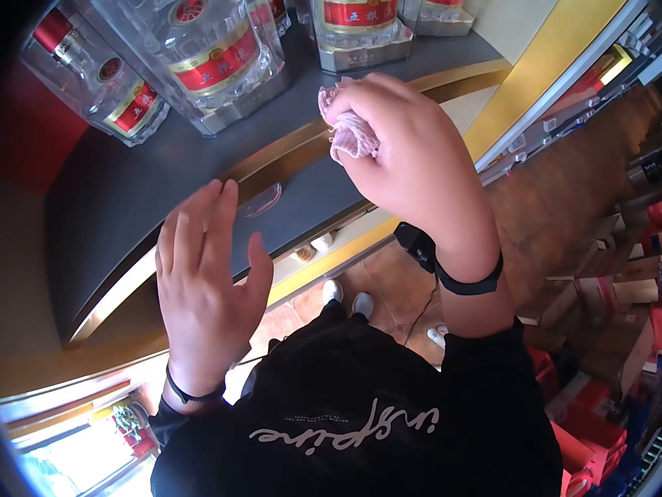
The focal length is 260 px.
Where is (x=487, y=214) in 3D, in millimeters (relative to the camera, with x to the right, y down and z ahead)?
(118, -26, 166)

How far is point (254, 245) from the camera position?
213mm

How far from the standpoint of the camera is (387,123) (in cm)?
14.3

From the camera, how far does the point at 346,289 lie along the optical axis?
150.3 cm

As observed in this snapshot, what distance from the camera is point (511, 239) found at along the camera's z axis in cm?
144.5

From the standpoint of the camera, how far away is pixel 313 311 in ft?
4.980

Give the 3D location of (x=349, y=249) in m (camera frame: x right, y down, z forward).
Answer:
(0.071, 0.004, 1.001)

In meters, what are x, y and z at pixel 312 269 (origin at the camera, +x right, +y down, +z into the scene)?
(-0.073, 0.081, 0.982)

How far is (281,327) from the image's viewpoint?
1.527 metres

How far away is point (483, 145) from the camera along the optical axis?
374 mm

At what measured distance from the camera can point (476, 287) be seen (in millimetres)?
209

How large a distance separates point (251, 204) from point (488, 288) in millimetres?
549

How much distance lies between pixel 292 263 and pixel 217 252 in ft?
2.609

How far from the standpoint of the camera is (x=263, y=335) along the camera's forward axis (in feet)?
4.958
